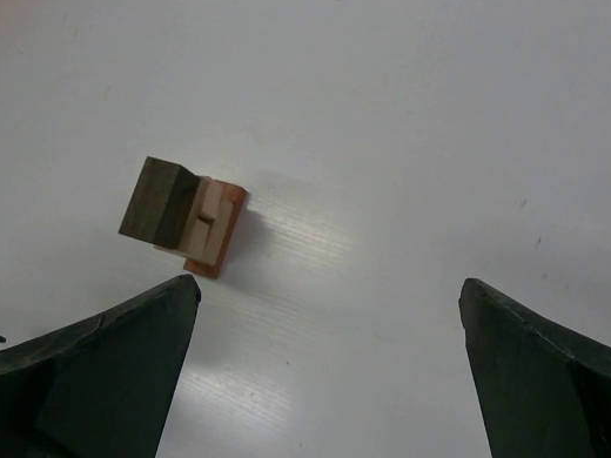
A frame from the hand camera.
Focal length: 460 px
Prompt: How far left/right must the TCP travel to sit in line with the dark brown block at x=165, y=192 (inches)?
Response: 4.8 inches to the left

Prompt: Advance the TCP 3 inches along its approach direction: would it remain short of the dark brown block at x=165, y=192? (yes/no)
Response: yes

